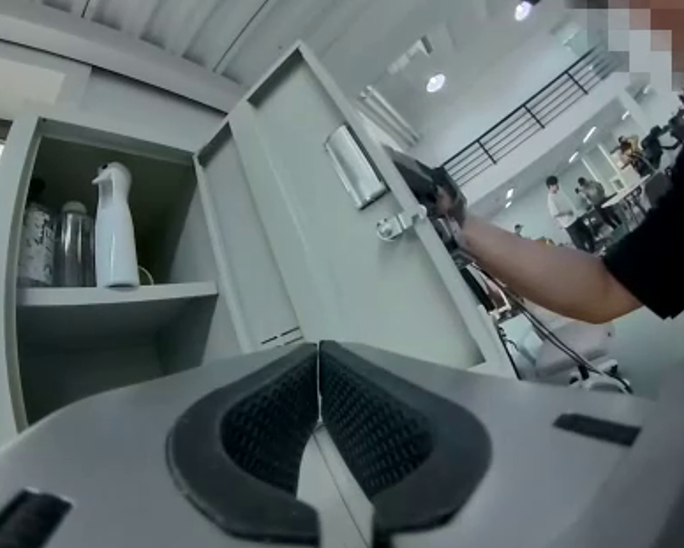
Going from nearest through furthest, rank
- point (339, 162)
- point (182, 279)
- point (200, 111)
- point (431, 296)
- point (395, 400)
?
point (395, 400) < point (431, 296) < point (339, 162) < point (182, 279) < point (200, 111)

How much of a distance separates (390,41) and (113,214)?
5.075ft

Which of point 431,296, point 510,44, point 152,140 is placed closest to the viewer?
point 431,296

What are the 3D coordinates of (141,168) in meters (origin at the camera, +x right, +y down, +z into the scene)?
(-0.327, -0.161, 0.341)

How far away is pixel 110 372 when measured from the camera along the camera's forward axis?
17.66 inches

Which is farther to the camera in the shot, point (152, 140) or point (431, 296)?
point (152, 140)

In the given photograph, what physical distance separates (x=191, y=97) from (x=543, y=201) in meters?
7.528

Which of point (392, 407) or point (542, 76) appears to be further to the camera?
point (542, 76)

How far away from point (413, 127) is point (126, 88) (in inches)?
265.09

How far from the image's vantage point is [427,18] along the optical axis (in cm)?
100.8

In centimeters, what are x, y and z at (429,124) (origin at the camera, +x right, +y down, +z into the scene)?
(232.6, -375.3, 599.5)

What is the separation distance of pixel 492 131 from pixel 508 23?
2.497m

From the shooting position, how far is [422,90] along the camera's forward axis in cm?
494.0

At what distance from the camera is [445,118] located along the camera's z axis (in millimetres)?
5752

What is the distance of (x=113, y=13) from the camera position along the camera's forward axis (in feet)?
1.788

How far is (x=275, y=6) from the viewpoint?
87.9 cm

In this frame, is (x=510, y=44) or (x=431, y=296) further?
(x=510, y=44)

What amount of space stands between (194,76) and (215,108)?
213 mm

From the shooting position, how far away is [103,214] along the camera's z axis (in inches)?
10.91

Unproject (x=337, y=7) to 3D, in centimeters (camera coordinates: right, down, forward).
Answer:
(0.6, -143.0, 100.5)

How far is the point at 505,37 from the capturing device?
12.663 feet

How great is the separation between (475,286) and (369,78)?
205.7cm

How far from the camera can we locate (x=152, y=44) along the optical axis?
771 mm
